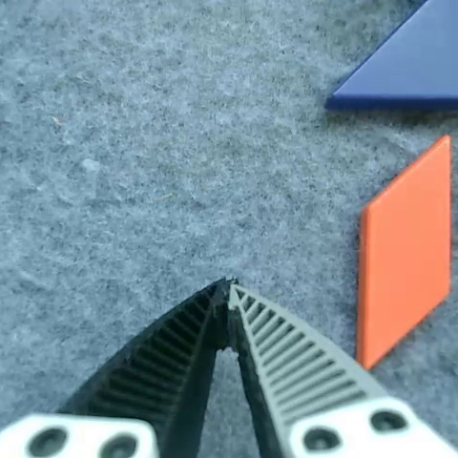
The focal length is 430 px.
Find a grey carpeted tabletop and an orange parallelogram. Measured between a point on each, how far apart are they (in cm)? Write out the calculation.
Grey carpeted tabletop: at (90, 143), depth ≈ 13.8 cm
Orange parallelogram: at (405, 252), depth ≈ 12.7 cm
Gap across the image ≈ 10.3 cm
Depth gap = 13.8 - 12.7 = 1.1 cm
Total distance = √(gap across the image² + depth gap²) = √(10.3² + 1.1²) = 10.4 cm
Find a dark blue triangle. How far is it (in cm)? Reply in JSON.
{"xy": [425, 63], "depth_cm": 13.1}
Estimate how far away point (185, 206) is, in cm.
13.6
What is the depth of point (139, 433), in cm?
7.1
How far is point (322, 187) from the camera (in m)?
0.137
